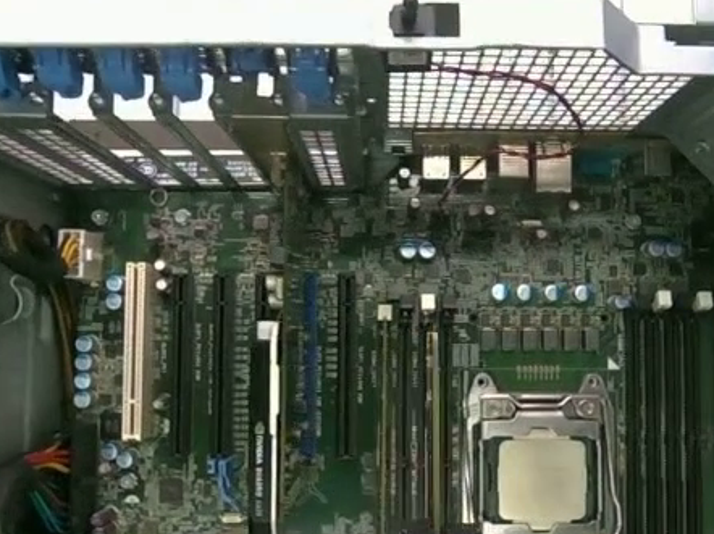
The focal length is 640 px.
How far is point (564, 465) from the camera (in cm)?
31.2
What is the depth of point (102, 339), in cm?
31.8
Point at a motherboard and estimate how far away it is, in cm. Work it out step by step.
Position in the image: (322, 376)
Endpoints: (91, 428), (713, 378)
Apparent span = √((713 - 91)² + (428 - 378)²) = 624 px
Real span ≈ 31.2 cm
Distance from the camera = focal length × real span / apparent span = 640 × 31.2 / 624 = 32.0 cm
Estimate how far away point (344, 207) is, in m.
0.326
